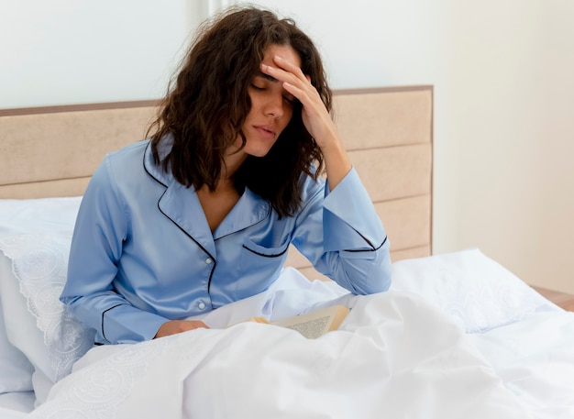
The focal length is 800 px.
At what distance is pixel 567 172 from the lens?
11.9ft

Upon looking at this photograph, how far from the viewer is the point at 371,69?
10.0 ft

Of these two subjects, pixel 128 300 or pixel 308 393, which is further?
pixel 128 300

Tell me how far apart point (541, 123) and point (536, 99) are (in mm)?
110

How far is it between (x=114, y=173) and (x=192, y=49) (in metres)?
0.32

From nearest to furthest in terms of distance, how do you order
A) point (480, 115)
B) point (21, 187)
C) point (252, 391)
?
point (252, 391) < point (21, 187) < point (480, 115)

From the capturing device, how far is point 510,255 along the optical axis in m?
3.66

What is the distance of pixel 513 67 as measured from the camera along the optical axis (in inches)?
137

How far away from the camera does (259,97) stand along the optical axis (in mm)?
1672

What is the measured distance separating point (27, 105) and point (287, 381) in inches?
55.7

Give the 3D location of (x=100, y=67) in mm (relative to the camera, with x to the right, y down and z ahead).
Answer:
(-572, -436, 2449)

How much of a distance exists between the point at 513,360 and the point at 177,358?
0.89 m

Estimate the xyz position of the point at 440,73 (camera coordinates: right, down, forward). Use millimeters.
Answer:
(633, -559, 3289)

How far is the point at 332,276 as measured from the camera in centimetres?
188

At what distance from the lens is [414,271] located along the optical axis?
2.36 metres

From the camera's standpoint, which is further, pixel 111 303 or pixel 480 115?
pixel 480 115

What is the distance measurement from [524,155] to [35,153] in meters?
2.22

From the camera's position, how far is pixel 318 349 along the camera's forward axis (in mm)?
1369

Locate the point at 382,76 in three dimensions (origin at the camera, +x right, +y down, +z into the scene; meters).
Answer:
(0.37, -0.51, 3.09)

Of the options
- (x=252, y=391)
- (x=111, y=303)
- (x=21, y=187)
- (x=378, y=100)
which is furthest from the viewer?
(x=378, y=100)

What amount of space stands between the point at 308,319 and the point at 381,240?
29 cm

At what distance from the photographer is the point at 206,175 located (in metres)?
1.74

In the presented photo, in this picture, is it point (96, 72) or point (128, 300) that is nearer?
point (128, 300)
